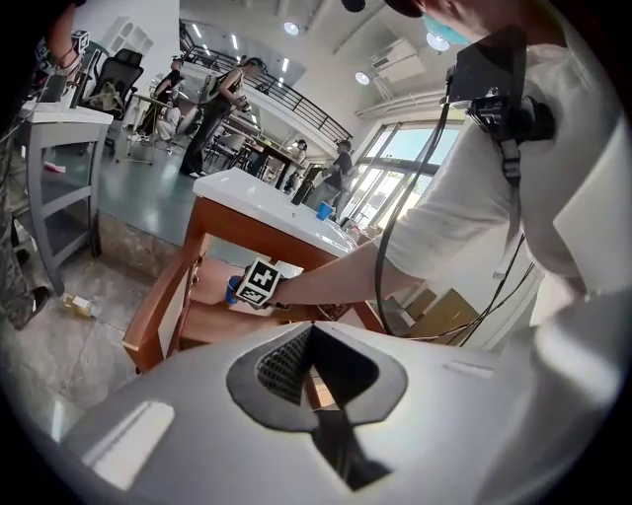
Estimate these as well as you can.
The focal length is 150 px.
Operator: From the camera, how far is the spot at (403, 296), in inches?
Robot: 78.7 in.
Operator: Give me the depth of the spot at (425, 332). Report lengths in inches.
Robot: 64.8 in.
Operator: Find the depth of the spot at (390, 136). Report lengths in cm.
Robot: 385.5 cm.
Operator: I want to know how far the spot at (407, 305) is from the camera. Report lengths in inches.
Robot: 78.2 in.
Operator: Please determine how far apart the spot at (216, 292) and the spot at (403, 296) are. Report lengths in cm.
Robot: 236.2 cm.
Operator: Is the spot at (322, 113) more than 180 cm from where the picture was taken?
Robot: Yes.
